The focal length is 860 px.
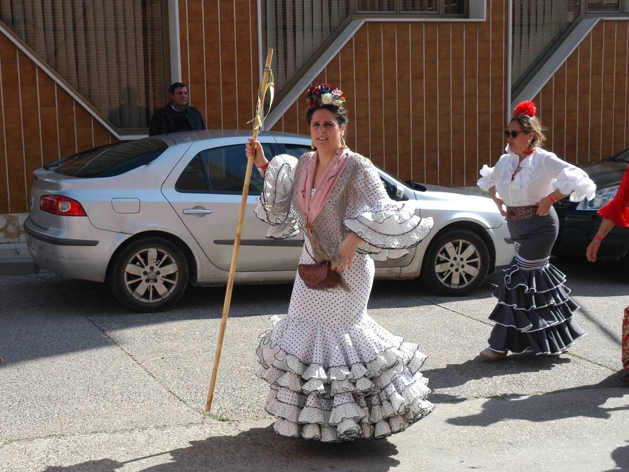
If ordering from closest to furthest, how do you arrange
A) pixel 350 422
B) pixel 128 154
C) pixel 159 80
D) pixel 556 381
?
pixel 350 422 → pixel 556 381 → pixel 128 154 → pixel 159 80

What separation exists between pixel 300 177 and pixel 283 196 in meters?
0.15

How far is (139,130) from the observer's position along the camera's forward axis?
1183cm

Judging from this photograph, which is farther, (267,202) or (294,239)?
(294,239)

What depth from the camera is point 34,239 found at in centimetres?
772

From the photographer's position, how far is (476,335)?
23.2 feet

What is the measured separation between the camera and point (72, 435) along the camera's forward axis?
4.78m

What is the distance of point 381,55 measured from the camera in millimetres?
12456

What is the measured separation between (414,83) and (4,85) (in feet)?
18.8

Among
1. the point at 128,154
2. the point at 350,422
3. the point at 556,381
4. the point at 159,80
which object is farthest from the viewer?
the point at 159,80

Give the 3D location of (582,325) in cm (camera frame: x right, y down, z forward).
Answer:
(230, 77, 739)

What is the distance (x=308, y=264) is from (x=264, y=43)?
8471 millimetres

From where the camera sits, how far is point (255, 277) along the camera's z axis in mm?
7881

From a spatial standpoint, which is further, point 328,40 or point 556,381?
point 328,40

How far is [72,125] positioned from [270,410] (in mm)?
7695

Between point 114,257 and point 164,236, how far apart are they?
18.8 inches

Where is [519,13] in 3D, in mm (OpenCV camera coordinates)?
(3318, -3590, 13935)

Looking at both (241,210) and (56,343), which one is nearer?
(241,210)

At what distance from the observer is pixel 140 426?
4958mm

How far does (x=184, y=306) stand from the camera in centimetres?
796

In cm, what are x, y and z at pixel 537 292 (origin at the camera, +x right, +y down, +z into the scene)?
(163, 41, 632)

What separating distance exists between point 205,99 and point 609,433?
7.97m

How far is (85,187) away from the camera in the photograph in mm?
7448
